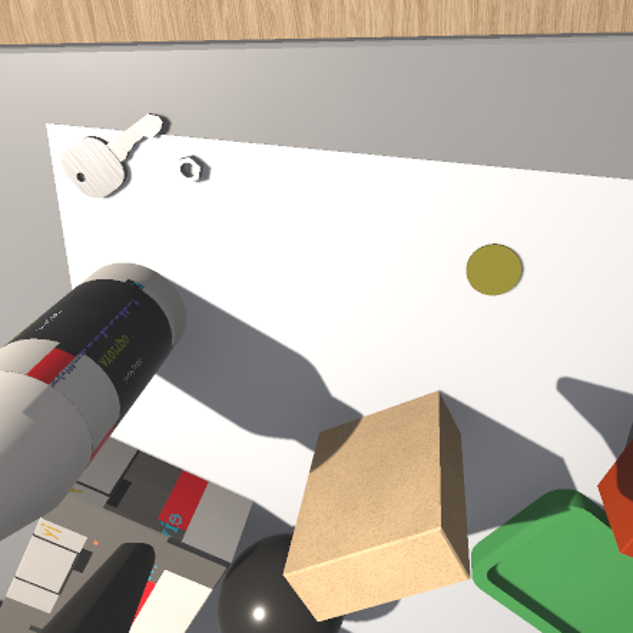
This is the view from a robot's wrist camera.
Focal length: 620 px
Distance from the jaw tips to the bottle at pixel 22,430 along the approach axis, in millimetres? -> Approximately 59 millimetres.
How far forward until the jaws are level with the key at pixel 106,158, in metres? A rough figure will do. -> I'd say 0.17 metres.
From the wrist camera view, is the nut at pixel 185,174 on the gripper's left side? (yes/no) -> Yes.
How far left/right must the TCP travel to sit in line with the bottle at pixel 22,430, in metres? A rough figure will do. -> For the bottle at pixel 22,430: 0.12 metres left.
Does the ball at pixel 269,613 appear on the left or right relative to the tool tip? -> It's left for the ball at pixel 269,613.
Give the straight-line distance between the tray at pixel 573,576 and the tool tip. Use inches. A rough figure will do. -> Roughly 11 inches.
